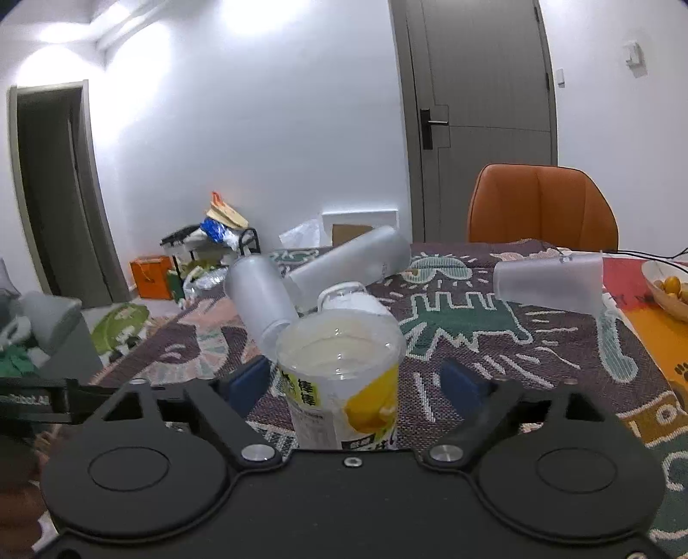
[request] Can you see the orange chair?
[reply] yes
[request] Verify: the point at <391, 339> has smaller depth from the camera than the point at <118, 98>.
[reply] yes
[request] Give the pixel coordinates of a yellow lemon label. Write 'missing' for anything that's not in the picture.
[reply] <374, 406>
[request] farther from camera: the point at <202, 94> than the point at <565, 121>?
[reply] yes
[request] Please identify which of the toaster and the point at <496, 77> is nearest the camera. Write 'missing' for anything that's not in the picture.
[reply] missing
